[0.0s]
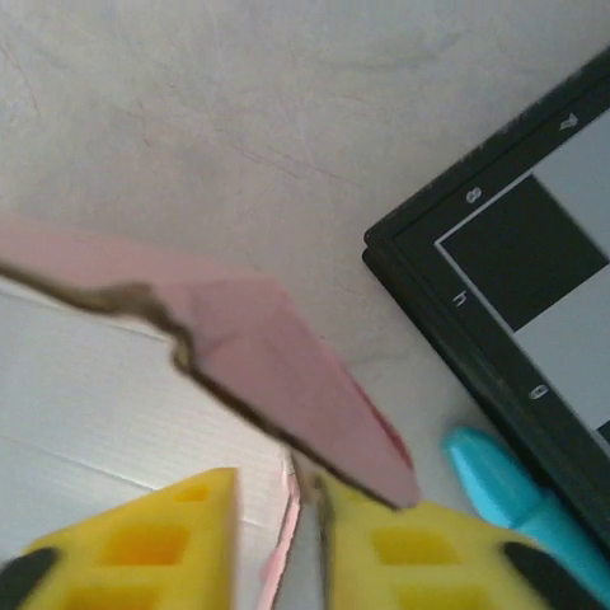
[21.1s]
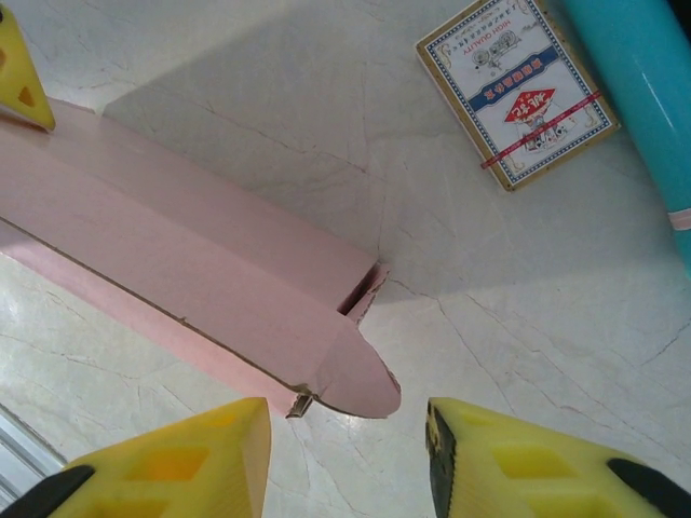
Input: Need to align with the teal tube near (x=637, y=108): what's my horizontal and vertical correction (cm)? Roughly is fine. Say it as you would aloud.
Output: right thirteen centimetres, up five centimetres
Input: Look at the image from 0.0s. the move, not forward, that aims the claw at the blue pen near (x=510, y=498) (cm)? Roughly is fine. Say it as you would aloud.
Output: right eight centimetres, down seven centimetres
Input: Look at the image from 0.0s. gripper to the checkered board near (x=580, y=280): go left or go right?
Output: right
